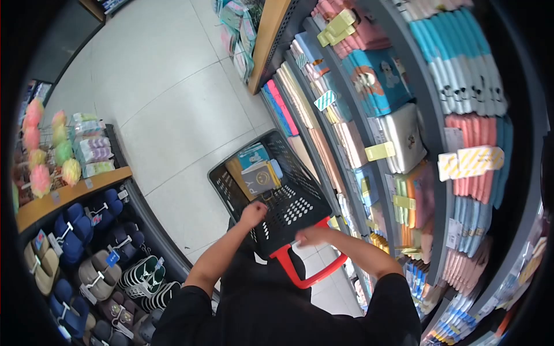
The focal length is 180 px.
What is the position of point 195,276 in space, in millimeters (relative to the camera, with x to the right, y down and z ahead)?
(-209, 233, 331)

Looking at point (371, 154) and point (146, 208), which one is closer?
point (371, 154)

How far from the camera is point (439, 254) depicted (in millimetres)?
302

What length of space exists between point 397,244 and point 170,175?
1.517m

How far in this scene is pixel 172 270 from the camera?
115.8cm

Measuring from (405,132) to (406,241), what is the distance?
16.24 inches

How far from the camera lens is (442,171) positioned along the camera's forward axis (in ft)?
0.704

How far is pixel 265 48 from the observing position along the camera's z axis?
513mm

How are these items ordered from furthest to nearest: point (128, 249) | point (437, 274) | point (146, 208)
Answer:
point (146, 208) → point (128, 249) → point (437, 274)

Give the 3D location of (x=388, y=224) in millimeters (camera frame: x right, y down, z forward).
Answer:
(365, 165, 526)

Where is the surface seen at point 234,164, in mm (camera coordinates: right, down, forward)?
(-338, -85, 1172)

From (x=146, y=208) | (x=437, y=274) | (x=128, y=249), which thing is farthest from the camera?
(x=146, y=208)

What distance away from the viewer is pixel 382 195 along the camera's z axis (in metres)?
0.495

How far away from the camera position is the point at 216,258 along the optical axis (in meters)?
0.396

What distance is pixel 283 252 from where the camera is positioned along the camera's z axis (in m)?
0.711

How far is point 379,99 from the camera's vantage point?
334 millimetres

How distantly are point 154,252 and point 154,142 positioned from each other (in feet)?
3.029

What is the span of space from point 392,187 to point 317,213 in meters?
0.418

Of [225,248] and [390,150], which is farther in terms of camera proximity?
[225,248]

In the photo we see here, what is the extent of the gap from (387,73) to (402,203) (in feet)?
1.184

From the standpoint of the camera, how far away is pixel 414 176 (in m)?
0.400

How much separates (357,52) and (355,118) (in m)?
0.184

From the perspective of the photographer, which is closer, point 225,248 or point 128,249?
point 225,248
